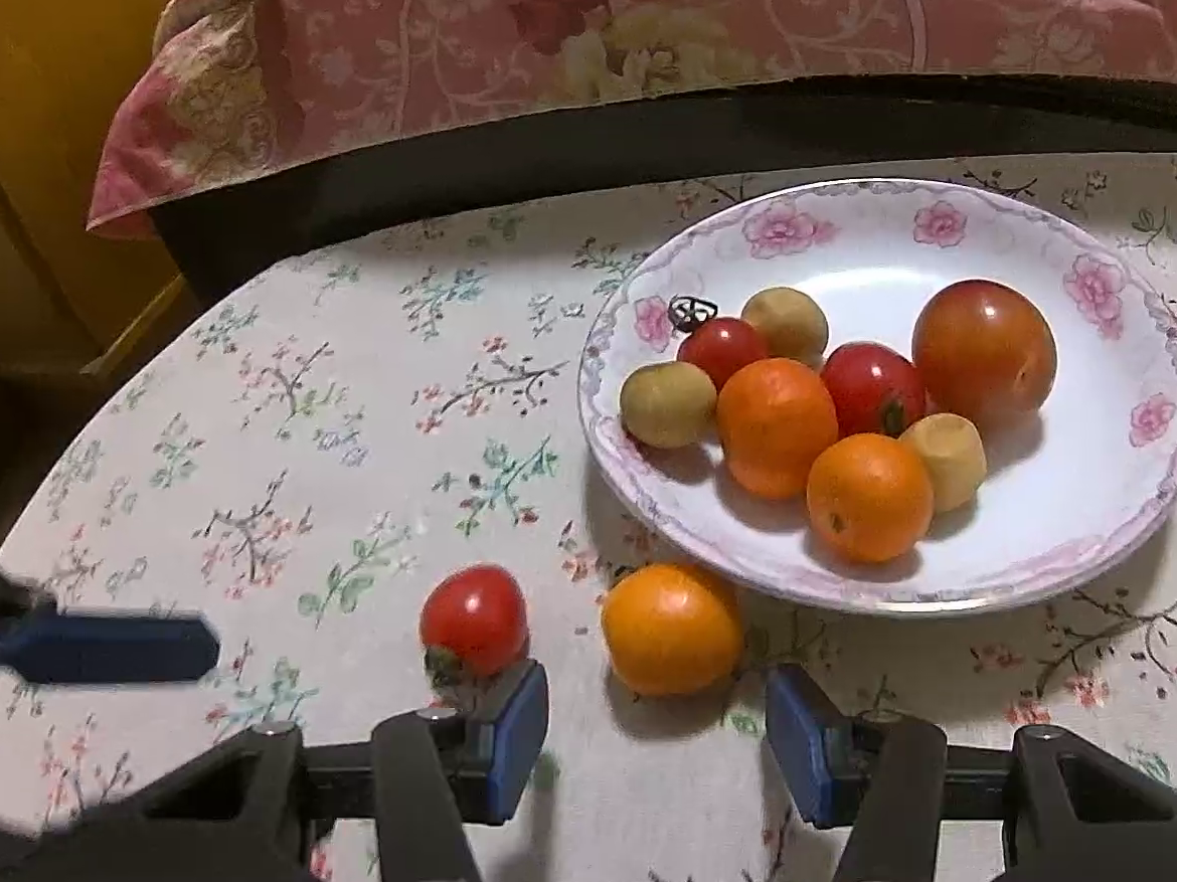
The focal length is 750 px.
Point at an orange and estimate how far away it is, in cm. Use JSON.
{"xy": [671, 630], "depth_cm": 16.6}
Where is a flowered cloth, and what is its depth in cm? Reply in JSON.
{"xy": [327, 431], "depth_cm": 27.6}
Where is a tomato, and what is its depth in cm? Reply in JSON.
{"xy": [475, 618], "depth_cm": 18.3}
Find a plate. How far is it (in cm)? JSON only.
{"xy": [1142, 512], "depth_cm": 14.9}
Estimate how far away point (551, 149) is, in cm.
32.6
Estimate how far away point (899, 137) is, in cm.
28.0
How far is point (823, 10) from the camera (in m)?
0.246
